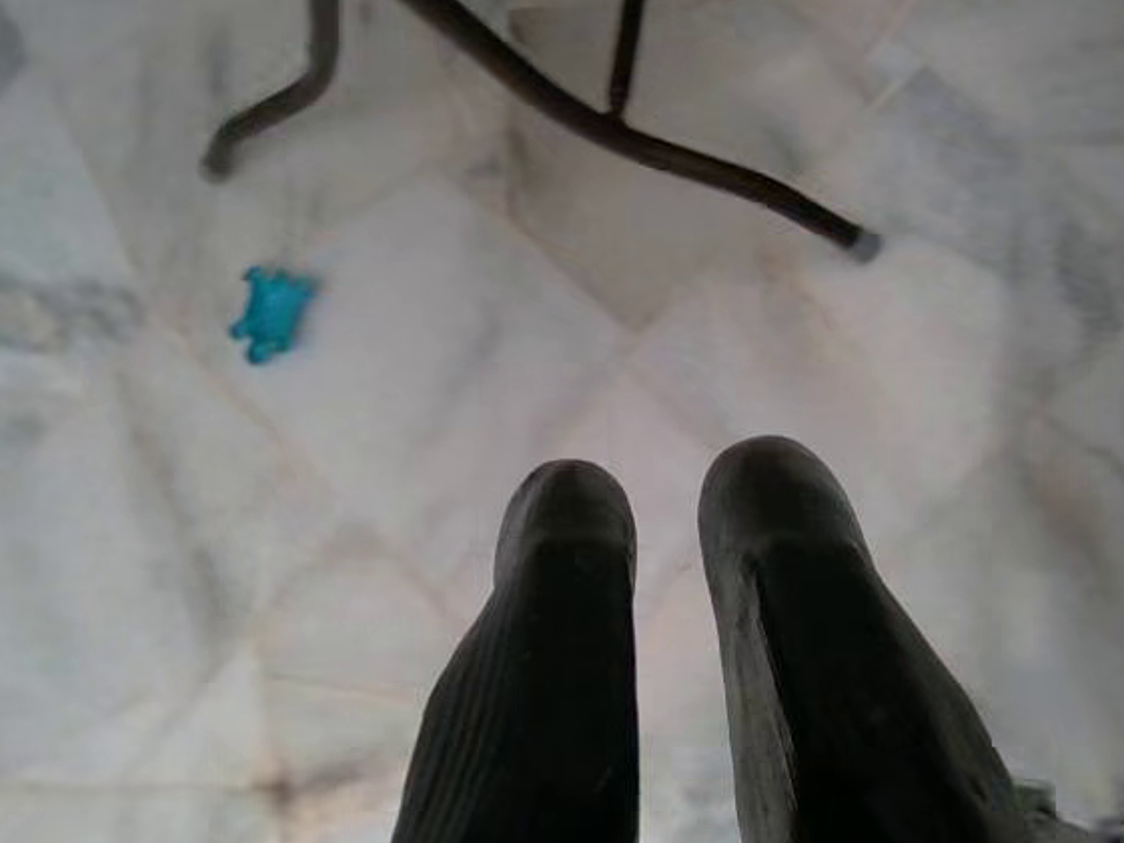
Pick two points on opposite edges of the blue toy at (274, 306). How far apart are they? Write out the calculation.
Physical size ≈ 9.1 cm
Edges: (260, 363), (283, 272)
Size in the image = √((283 - 260)² + (363 - 272)²) = 94 px
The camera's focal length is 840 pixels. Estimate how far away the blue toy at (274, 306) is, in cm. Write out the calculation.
Depth = focal length × physical size / size in the image = 840 × 9.1 / 94 = 81.3 cm
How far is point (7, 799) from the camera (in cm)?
83.7
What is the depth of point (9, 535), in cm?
86.1
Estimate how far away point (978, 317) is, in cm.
66.9
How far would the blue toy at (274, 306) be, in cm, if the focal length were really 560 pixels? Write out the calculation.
Depth = focal length × physical size / size in the image = 560 × 9.1 / 94 = 54.2 cm
